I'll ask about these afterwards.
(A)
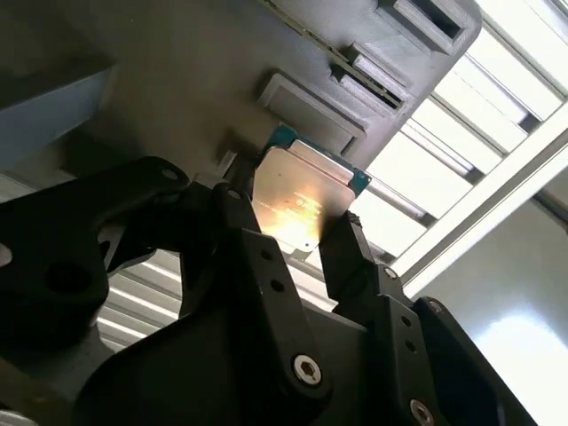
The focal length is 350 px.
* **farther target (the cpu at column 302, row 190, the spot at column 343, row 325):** The cpu at column 302, row 190
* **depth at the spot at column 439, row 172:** 217mm
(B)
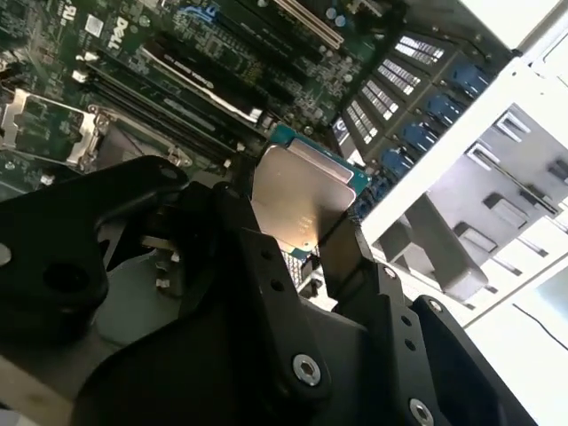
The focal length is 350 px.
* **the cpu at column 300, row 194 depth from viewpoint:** 145mm
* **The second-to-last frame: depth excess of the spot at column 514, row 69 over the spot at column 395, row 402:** 118mm
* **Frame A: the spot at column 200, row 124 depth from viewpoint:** 193mm
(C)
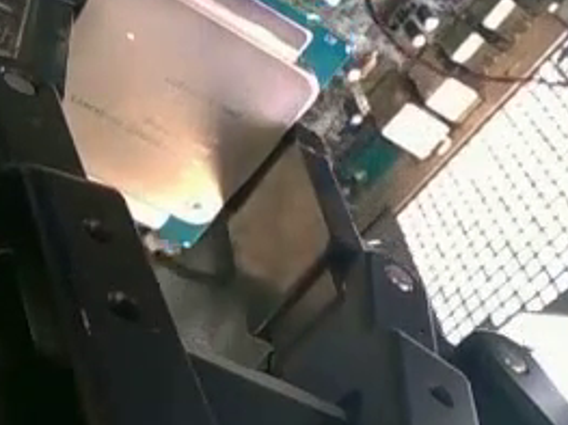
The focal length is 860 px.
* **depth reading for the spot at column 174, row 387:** 74mm
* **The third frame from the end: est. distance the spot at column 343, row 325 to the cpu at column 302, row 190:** 67mm
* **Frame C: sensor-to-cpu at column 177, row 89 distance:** 141mm
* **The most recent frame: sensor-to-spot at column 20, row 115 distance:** 100mm
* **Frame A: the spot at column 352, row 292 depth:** 123mm
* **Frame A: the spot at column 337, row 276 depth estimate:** 138mm
